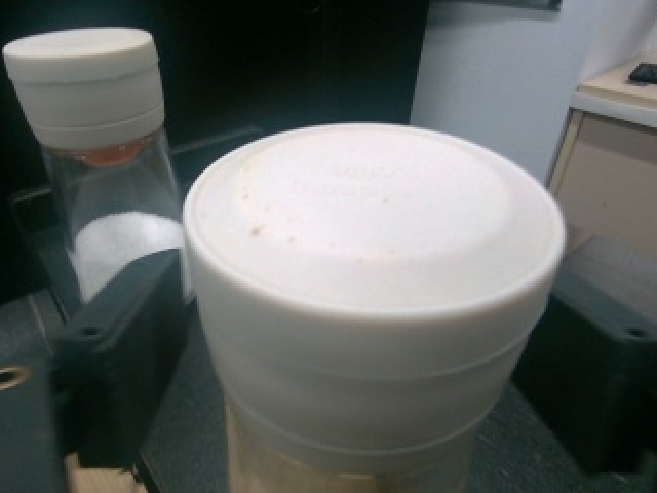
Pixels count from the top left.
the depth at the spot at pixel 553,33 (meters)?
approx. 1.234 m
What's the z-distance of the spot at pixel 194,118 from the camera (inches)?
approx. 55.1 in
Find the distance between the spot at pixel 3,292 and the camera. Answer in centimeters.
approx. 147.5 cm
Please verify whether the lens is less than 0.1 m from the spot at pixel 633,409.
yes
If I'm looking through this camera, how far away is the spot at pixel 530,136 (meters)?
approx. 1.375 m
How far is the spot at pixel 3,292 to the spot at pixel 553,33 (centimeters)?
approx. 190.2 cm
